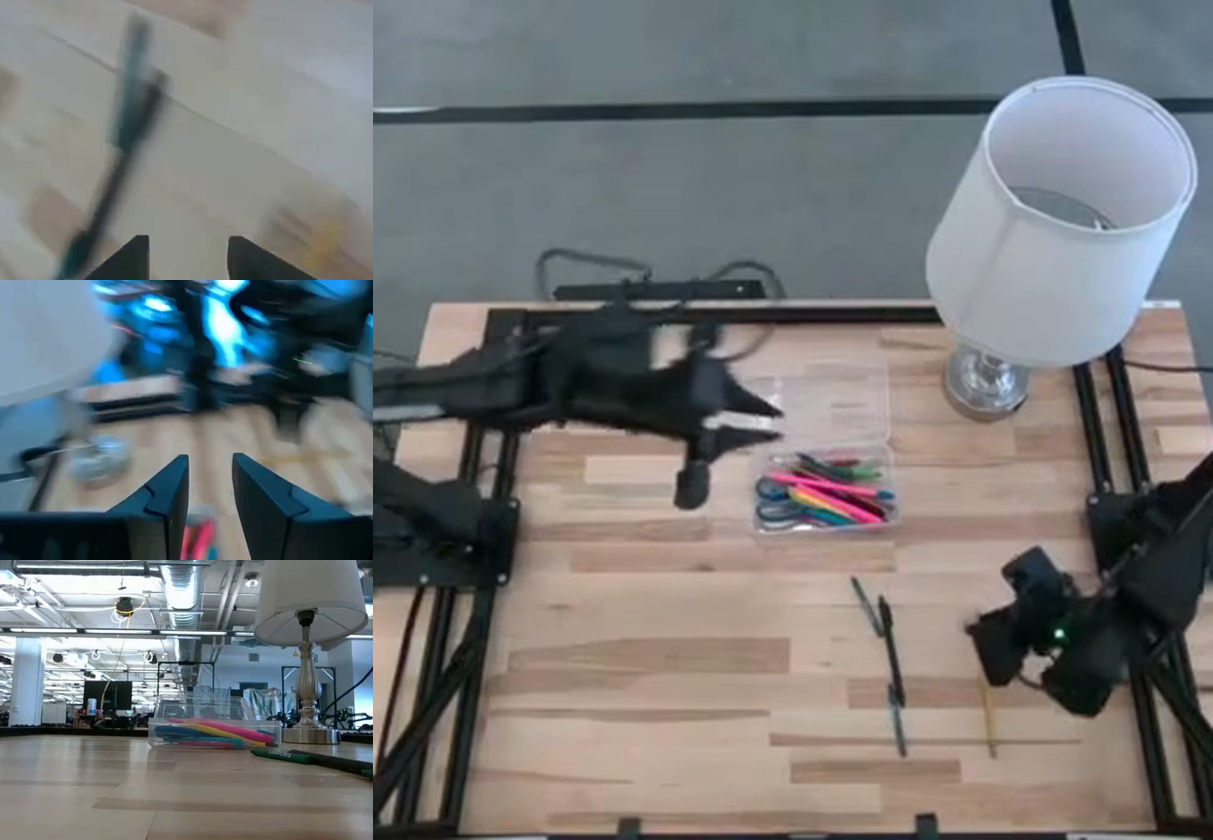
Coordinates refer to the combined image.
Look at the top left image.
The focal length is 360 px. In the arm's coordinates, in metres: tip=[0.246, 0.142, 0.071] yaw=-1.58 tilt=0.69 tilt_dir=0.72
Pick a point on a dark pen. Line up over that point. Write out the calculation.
Dark pen: at (114, 182)
Spot straight below the gripper: (259, 245)
Error right in the picture ≈ -0.092 m
Error up in the picture ≈ 0.040 m
Picture right, in the arm's axes = (cos(yaw), sin(yaw)) = (cos(-1.58), sin(-1.58)) = (-0.009, -1.000)
Picture up, in the arm's axes = (-sin(yaw), cos(yaw)) = (1.000, -0.009)
Move = error right * picture right + error up * picture up = -0.092 * (-0.009, -1.000) + 0.040 * (1.000, -0.009) = (0.041, 0.092) m
New position = tip + move = (0.246, 0.142) + (0.041, 0.092) = (0.287, 0.234) m
Distance to move = sqrt(0.041^2 + 0.092^2) = 0.101 m
Lined up before the move (within 0.02 m)? 0.101 >= 0.02, so no
